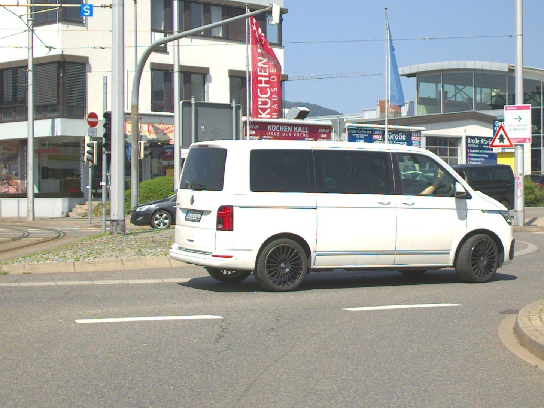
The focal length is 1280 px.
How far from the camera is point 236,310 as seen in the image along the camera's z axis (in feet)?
48.0

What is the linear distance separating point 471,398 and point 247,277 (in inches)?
299

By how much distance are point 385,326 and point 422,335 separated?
30.1 inches

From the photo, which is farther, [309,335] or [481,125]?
[481,125]

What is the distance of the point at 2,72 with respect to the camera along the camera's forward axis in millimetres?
61526

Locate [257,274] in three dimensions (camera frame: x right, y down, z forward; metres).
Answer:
(-0.18, 0.88, 16.26)

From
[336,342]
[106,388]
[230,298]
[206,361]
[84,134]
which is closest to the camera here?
[106,388]

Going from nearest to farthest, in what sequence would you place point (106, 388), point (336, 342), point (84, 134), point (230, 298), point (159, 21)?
1. point (106, 388)
2. point (336, 342)
3. point (230, 298)
4. point (84, 134)
5. point (159, 21)

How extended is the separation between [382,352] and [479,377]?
4.83 feet

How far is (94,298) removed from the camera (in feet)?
53.6

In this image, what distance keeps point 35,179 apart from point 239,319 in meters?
47.7

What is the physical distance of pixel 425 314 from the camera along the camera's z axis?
1404 centimetres

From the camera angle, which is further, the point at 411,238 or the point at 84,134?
the point at 84,134

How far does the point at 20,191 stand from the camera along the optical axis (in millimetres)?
60924

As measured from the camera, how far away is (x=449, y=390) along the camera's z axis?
30.2 feet

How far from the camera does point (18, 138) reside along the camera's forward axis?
58807 millimetres

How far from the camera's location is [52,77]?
5828 cm

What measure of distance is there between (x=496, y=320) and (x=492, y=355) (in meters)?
2.82

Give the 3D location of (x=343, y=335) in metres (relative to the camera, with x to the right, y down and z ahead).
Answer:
(0.68, 1.24, 12.22)

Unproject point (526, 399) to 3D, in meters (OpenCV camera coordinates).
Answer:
(1.75, 1.34, 8.78)

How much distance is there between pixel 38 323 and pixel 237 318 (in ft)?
6.84

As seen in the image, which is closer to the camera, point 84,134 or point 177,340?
point 177,340

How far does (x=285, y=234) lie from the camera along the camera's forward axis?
16308 mm
